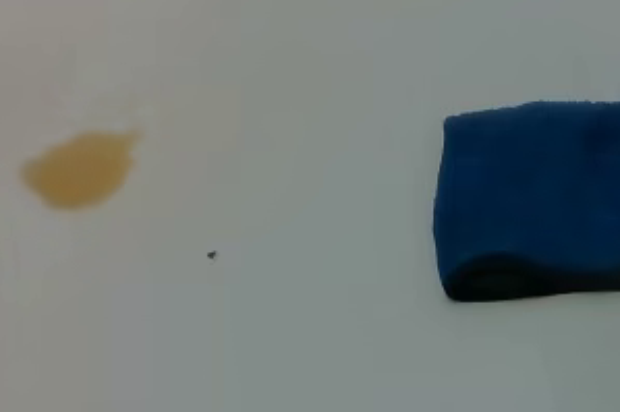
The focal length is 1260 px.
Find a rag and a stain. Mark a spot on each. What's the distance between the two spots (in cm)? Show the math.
Rag: pixel (558, 201), depth ≈ 59.1 cm
Stain: pixel (79, 170), depth ≈ 63.4 cm
Gap across the image ≈ 23.8 cm
Depth gap = 63.4 - 59.1 = 4.3 cm
Straight-line distance = sqrt(gap across the image^2 + depth gap^2) = sqrt(23.8^2 + 4.3^2) = 24.2 cm
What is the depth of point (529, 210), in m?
0.590
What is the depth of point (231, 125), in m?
0.645
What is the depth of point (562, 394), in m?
0.552
